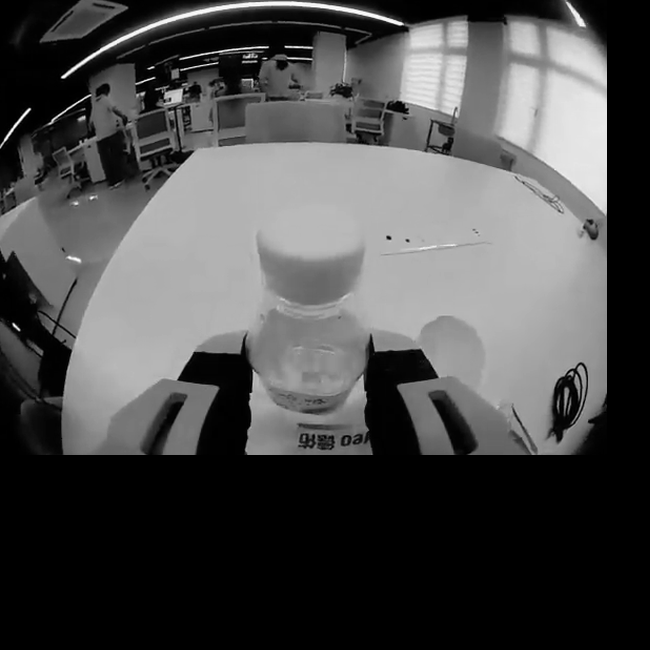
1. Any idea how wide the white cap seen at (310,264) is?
around 2.9cm
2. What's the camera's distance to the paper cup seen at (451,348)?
around 12.2cm
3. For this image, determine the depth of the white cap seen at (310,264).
around 5.4cm
